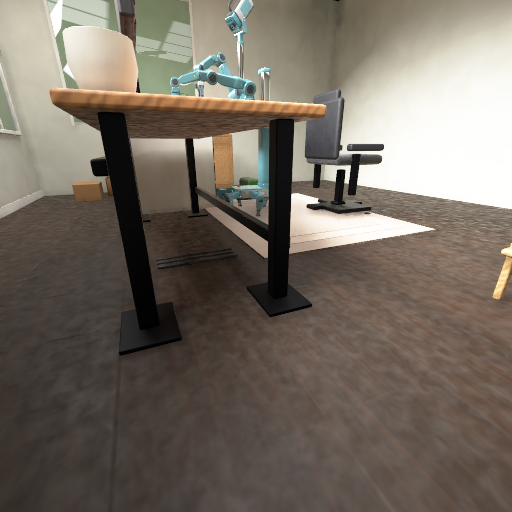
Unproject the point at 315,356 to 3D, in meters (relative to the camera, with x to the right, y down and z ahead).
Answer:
(0.192, 0.324, 0.874)

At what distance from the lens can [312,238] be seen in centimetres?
195.2

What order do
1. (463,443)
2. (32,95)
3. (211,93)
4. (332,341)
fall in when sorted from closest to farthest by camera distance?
(463,443) → (332,341) → (32,95) → (211,93)

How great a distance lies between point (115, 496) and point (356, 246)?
172.0cm

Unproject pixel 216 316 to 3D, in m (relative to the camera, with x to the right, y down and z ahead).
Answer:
(-0.158, 0.242, 1.088)

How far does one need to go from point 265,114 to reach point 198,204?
6.572 feet

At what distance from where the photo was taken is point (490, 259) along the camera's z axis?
162.0cm

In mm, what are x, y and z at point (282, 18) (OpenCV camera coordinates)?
(436, -3908, 4465)

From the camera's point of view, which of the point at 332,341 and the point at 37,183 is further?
the point at 37,183

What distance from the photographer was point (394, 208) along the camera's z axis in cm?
300.7

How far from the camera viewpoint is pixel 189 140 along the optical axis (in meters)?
2.512

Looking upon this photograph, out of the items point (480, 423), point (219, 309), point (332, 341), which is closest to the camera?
point (480, 423)

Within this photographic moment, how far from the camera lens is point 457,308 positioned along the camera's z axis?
112.9cm

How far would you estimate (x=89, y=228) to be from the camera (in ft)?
7.632

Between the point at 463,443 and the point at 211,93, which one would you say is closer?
the point at 463,443

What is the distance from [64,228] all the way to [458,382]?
9.119 feet

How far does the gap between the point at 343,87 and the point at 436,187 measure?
2.613 metres

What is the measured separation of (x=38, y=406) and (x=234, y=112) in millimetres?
965

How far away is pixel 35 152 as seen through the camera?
381.3 cm

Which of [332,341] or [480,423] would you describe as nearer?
[480,423]

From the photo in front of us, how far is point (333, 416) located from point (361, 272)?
36.40 inches

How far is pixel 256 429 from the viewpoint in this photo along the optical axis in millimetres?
648

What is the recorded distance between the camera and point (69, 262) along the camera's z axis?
1.623 metres
